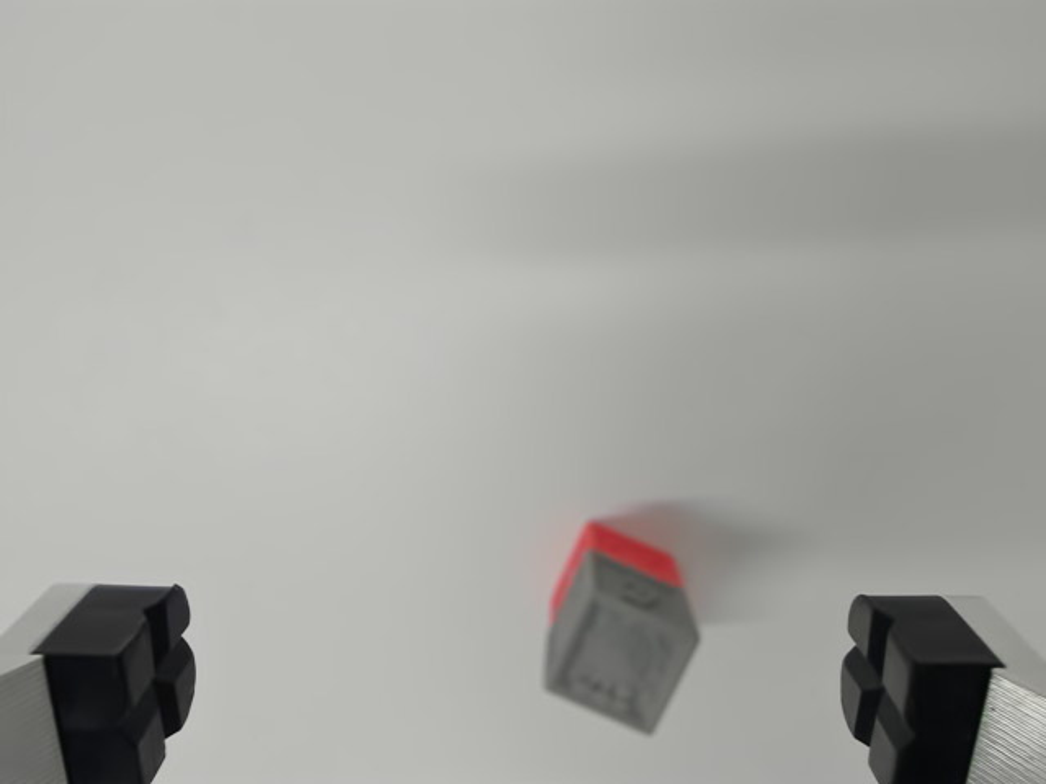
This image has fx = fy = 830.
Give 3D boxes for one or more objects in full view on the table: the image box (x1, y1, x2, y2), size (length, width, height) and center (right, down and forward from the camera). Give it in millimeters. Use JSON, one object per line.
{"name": "red and gray box", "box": [544, 523, 700, 733], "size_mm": [60, 56, 104], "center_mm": [46, 111, 427]}

